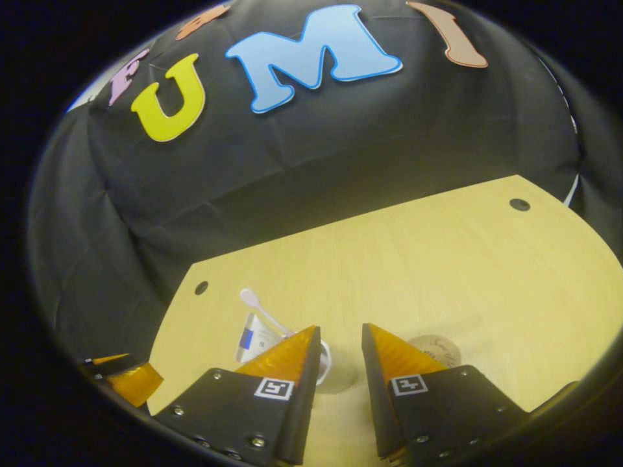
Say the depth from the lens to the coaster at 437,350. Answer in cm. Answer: It's roughly 21 centimeters from the lens.
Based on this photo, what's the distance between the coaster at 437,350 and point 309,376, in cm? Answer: I'd say 23 centimeters.
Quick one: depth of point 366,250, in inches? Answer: About 18 inches from the camera.
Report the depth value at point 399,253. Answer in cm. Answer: Approximately 41 centimeters.
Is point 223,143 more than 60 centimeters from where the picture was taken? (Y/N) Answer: N
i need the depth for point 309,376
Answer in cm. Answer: Point 309,376 sits about 8 centimeters away.
